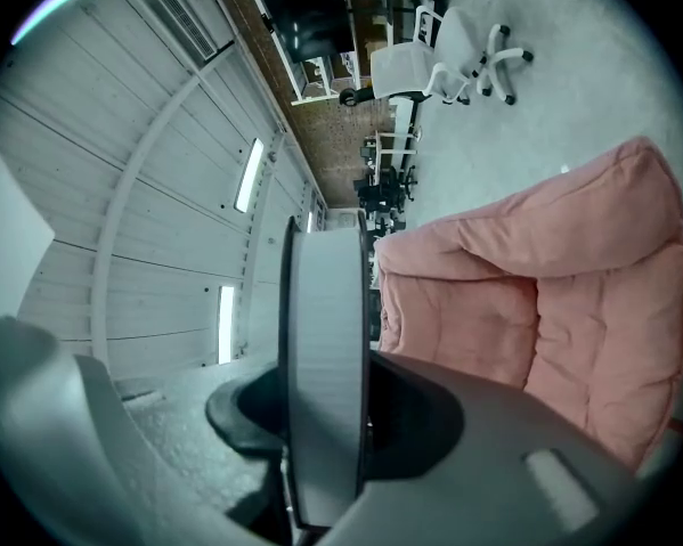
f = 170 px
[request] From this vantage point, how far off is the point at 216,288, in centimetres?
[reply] 223.6 centimetres.
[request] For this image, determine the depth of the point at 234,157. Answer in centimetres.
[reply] 228.0 centimetres.
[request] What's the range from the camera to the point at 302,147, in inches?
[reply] 152.8 inches.
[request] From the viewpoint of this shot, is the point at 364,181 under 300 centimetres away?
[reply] Nope.
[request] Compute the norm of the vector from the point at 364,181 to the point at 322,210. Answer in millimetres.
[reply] 1754 millimetres.
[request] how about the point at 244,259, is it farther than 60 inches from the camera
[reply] Yep.
